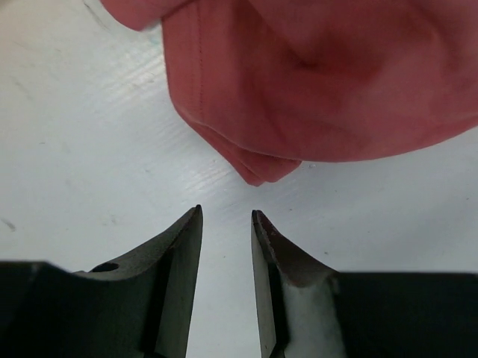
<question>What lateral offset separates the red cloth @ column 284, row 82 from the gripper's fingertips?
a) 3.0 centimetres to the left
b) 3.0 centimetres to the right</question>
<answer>b</answer>
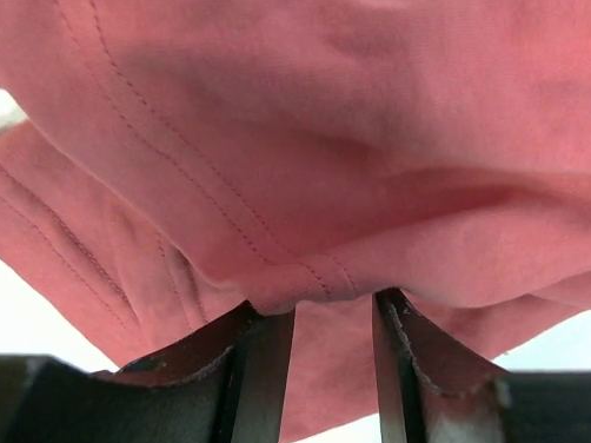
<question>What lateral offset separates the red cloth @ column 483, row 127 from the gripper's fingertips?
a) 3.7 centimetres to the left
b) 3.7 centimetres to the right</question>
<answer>b</answer>
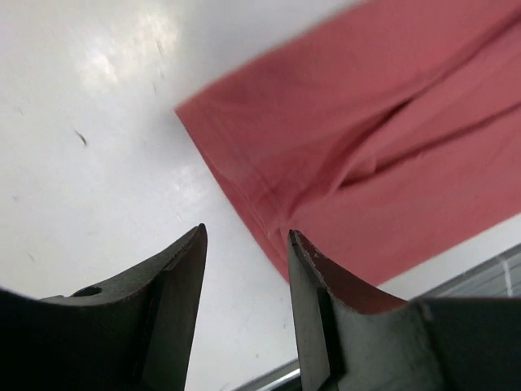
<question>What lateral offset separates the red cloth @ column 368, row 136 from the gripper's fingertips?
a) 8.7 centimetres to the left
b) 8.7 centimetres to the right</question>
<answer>b</answer>
